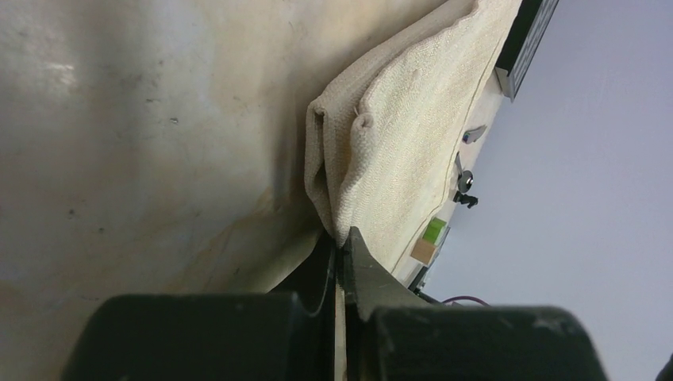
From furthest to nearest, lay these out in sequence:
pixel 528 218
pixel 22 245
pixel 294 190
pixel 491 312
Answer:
pixel 528 218 → pixel 294 190 → pixel 22 245 → pixel 491 312

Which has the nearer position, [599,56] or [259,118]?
[259,118]

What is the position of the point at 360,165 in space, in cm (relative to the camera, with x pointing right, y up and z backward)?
(0.6, 0.8, -10.9)

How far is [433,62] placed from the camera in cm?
14.4

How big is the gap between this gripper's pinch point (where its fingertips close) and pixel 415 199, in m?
0.113

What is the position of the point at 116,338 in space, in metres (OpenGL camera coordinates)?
(-0.020, -0.013, -0.031)

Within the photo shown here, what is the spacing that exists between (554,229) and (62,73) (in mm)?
857

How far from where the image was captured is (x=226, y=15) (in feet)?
0.218

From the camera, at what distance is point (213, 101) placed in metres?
0.073

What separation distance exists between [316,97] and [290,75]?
16 mm

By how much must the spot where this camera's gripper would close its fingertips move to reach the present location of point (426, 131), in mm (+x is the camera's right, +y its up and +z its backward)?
(47, 52, -42)

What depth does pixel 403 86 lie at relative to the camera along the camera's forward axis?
0.128 metres

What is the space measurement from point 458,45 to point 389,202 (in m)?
0.086

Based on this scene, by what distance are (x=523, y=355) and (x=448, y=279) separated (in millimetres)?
920

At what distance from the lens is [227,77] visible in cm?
7.3

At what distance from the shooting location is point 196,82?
0.067m

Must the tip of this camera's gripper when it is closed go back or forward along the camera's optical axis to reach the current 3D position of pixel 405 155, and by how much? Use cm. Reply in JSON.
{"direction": "forward", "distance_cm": 2.7}

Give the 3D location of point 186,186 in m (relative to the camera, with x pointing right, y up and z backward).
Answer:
(-0.034, 0.001, -0.075)

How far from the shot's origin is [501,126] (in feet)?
2.420

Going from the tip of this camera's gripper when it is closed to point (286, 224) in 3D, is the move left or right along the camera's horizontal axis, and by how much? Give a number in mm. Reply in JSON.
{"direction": "left", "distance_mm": 20}

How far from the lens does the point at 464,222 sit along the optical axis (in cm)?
83.0

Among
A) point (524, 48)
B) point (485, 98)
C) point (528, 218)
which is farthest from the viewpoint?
point (528, 218)

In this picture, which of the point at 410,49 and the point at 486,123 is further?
the point at 486,123

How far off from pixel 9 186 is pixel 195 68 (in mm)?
34

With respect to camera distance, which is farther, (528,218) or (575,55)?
(528,218)

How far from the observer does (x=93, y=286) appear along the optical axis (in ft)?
0.215

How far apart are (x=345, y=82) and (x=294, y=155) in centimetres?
2.8
